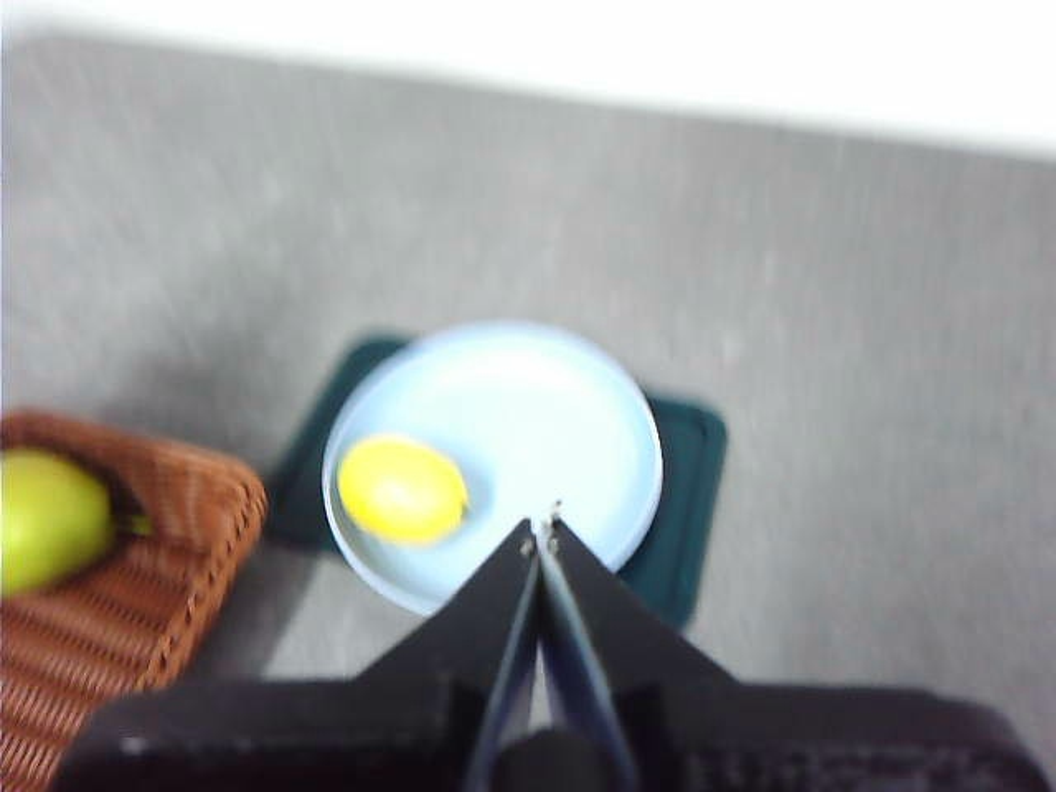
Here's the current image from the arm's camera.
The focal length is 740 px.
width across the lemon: 7.5 cm
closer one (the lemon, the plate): The lemon
